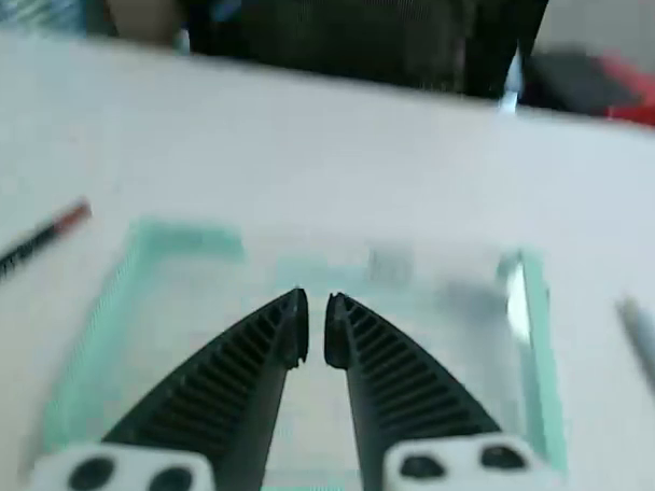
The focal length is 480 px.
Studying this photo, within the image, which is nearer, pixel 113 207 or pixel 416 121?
pixel 113 207

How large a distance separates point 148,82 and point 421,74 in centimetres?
35.6

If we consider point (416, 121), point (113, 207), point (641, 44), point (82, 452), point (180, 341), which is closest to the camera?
point (82, 452)

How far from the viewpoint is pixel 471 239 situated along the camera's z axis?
32.2 centimetres

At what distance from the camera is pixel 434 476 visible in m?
0.074

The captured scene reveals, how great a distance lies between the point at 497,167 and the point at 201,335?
0.852ft

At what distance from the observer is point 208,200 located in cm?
33.0

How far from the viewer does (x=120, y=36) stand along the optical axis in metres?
1.053

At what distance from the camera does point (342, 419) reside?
0.229 m

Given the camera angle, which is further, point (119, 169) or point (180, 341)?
point (119, 169)

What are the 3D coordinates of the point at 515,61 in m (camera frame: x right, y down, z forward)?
(0.234, -0.229, 0.602)

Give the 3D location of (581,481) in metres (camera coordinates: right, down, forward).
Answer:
(0.114, 0.106, 0.215)

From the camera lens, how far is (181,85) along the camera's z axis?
1.421ft

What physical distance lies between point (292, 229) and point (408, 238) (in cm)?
7.6

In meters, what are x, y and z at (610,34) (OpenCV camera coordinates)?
(1.044, -0.778, 1.773)

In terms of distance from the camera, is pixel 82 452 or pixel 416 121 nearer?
pixel 82 452

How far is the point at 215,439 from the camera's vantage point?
8.5cm

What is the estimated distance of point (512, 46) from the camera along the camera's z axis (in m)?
0.577

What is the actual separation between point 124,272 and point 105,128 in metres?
0.184

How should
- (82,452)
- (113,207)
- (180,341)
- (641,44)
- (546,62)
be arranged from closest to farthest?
(82,452) < (180,341) < (113,207) < (546,62) < (641,44)

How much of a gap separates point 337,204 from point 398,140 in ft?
0.324

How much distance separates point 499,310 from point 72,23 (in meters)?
1.024

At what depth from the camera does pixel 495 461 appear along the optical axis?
0.252 feet
